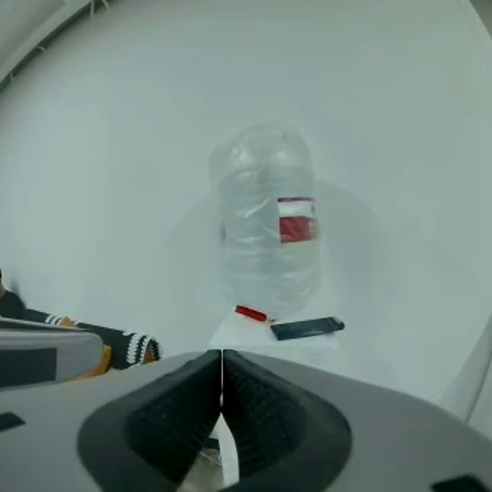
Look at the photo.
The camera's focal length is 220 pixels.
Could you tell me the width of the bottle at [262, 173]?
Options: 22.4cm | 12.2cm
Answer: 22.4cm
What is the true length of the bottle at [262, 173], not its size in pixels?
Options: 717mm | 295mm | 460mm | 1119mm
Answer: 460mm
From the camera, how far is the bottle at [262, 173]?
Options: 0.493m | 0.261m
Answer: 0.493m
